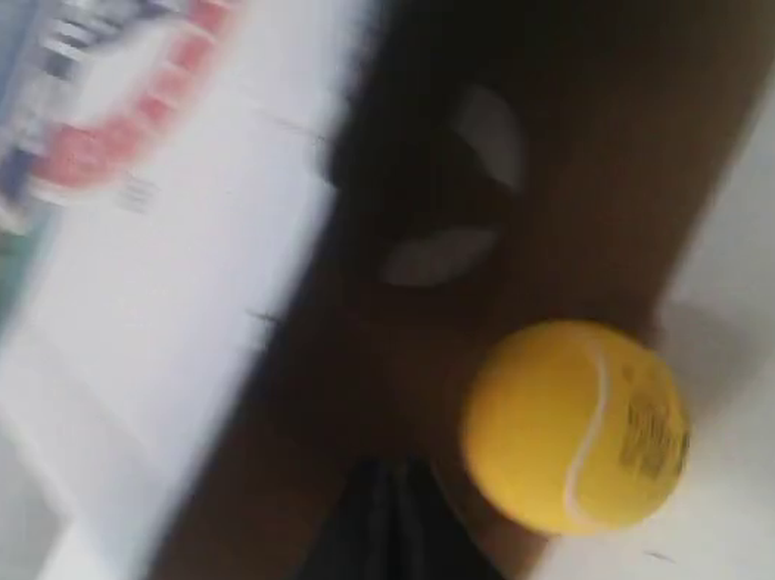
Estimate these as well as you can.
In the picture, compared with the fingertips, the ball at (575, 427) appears higher.
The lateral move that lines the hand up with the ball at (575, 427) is 1.7 inches to the right.
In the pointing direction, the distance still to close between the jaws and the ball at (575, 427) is 2.0 inches.
